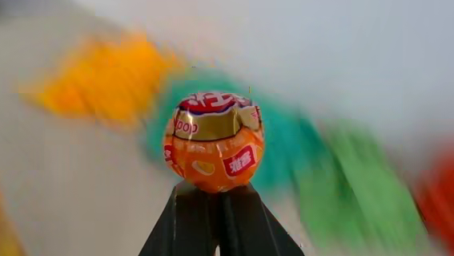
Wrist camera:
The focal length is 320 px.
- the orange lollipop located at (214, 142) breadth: 1 inch.
